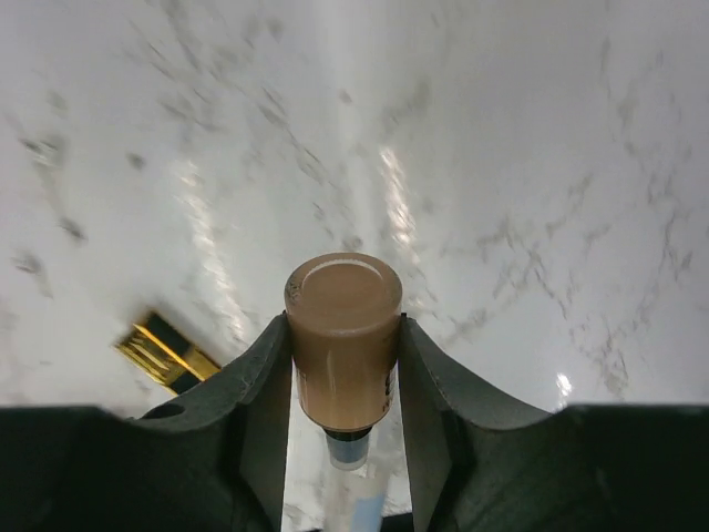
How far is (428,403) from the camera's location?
0.084m

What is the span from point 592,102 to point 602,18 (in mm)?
41

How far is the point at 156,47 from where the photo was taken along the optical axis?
21.8 centimetres

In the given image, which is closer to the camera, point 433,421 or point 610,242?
point 433,421

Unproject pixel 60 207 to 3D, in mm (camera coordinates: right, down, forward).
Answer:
(-165, -34, 243)

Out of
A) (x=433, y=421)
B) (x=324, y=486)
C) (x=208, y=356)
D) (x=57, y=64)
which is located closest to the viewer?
(x=433, y=421)

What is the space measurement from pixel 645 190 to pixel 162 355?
30.5 centimetres

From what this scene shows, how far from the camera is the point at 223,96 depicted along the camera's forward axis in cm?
22.8

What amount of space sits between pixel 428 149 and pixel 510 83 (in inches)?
2.17

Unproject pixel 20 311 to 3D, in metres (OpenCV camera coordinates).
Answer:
(-0.204, 0.028, 0.264)

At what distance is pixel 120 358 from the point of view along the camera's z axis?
0.279m

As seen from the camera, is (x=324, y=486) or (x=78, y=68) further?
(x=324, y=486)

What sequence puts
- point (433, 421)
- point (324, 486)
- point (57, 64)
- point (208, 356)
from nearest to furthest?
1. point (433, 421)
2. point (57, 64)
3. point (208, 356)
4. point (324, 486)

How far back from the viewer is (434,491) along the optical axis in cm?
7.9

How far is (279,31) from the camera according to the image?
0.218 meters

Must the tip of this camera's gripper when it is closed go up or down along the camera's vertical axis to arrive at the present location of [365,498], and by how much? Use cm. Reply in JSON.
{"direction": "down", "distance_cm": 13.1}

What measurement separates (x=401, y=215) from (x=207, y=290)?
126 mm

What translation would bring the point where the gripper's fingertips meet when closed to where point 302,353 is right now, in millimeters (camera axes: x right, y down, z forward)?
(-13, 6, -16)

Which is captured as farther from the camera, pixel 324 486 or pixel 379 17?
pixel 324 486

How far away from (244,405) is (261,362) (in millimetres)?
25

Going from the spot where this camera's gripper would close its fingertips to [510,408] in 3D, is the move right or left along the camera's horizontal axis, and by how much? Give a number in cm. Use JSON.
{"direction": "right", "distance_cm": 2.9}

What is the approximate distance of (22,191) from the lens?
0.239 metres

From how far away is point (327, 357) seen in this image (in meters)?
0.129

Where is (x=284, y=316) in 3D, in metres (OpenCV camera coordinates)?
(-0.022, 0.016, 0.143)

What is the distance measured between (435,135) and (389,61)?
0.046 metres

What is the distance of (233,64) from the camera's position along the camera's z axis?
22.2cm

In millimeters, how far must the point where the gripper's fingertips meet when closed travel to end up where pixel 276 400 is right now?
51
